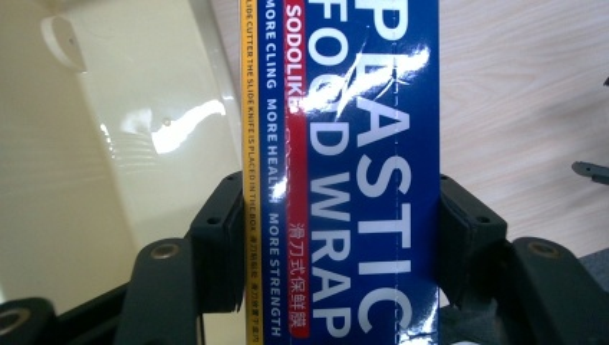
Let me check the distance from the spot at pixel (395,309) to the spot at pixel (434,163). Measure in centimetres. 4.0
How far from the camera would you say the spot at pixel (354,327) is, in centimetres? 8.2
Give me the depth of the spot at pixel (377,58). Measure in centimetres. 8.1
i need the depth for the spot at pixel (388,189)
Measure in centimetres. 8.2
